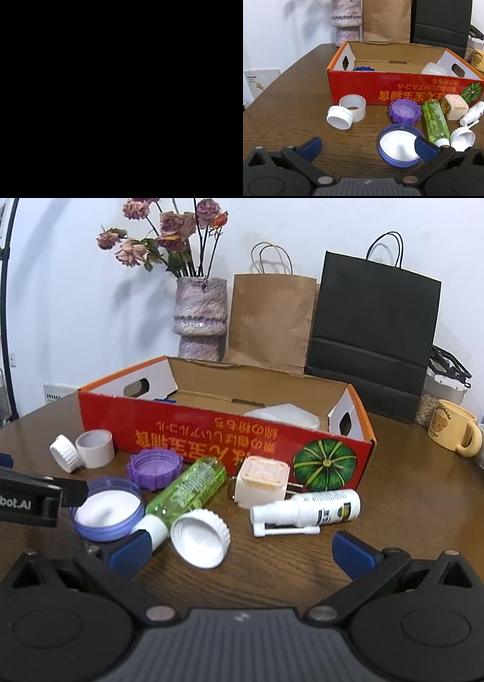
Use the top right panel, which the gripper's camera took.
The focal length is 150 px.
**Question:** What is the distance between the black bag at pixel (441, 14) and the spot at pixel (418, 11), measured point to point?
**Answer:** 98 mm.

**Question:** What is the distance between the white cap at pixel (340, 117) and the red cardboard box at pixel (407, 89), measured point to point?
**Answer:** 128 mm.

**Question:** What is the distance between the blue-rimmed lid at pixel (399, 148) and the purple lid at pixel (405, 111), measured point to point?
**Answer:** 69 mm.

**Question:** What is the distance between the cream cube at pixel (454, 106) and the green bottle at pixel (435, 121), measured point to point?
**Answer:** 62 mm.

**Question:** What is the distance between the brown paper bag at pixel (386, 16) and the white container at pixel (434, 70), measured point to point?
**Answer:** 381 mm.

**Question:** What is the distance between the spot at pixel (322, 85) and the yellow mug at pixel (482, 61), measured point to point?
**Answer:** 628 mm.

